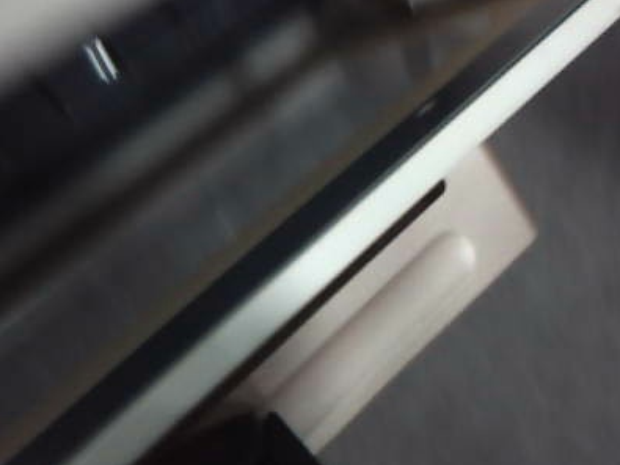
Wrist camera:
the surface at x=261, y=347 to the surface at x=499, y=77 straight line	0.054 metres
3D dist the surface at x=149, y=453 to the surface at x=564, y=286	0.289 metres
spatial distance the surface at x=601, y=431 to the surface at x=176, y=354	0.292 metres
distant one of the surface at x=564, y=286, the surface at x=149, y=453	The surface at x=564, y=286
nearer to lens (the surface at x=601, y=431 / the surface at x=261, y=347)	The surface at x=261, y=347
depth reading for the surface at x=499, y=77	0.110 metres
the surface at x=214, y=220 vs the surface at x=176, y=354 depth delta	0.209 metres
